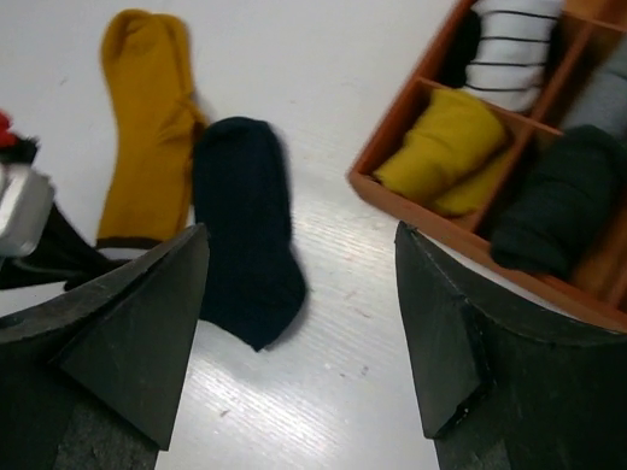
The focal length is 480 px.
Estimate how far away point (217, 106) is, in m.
0.44
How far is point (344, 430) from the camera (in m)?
0.31
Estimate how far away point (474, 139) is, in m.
0.31
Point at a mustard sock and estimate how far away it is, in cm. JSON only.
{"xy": [457, 133], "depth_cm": 31.0}
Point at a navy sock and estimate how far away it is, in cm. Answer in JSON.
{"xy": [256, 288], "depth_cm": 35.3}
